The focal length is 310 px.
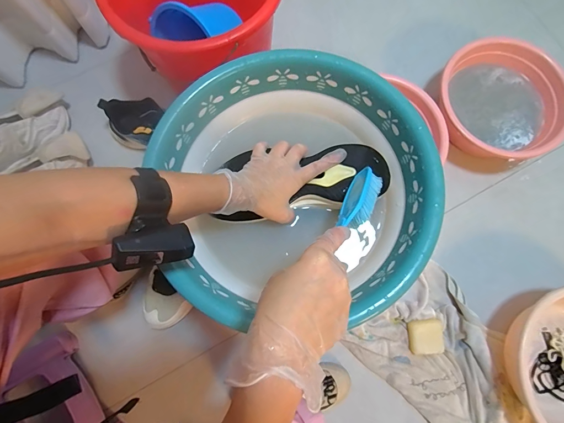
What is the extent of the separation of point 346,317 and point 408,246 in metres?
0.17

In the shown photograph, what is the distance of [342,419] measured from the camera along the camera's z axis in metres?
0.68

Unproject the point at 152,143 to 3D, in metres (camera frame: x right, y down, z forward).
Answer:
(-0.169, -0.088, 0.407)

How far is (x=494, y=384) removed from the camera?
0.66m

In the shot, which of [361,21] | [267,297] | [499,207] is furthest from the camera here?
[361,21]

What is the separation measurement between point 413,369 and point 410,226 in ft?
1.45

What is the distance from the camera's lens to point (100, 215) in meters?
0.27

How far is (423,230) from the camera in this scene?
14.85 inches

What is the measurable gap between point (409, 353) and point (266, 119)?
0.58 meters

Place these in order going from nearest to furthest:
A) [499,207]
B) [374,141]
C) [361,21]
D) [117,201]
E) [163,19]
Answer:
1. [117,201]
2. [374,141]
3. [163,19]
4. [499,207]
5. [361,21]

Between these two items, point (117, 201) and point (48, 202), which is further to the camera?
point (117, 201)

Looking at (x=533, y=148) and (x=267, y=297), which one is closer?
(x=267, y=297)

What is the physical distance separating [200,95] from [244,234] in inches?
8.15

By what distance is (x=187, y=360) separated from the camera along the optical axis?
699 mm

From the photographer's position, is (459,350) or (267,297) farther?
(459,350)

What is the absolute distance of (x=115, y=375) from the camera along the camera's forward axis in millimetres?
694

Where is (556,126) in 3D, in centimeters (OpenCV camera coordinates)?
(60.6, -18.7, 69.2)

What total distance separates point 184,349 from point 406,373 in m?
0.49

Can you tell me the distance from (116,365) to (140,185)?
59.1 cm

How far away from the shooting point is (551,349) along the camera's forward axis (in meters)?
0.68

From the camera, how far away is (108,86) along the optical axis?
82.1cm

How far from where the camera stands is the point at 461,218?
30.29 inches

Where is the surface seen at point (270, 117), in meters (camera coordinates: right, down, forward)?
(-0.018, -0.149, 0.498)
